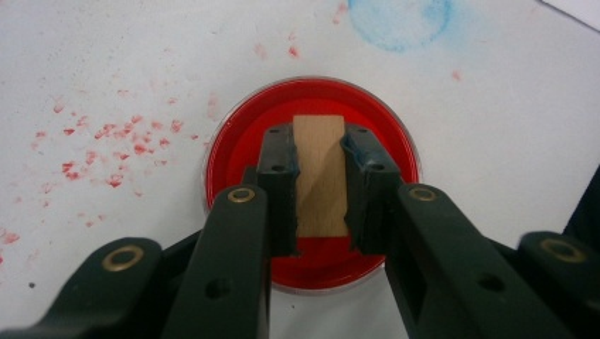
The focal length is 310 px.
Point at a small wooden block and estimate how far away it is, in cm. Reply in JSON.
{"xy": [321, 204], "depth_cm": 10.0}
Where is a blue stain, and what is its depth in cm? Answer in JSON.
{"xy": [398, 24], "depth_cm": 13.5}
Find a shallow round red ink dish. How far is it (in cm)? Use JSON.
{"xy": [327, 267], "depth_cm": 10.6}
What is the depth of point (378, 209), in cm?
8.3
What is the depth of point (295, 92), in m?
0.12
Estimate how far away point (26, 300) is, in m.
0.12
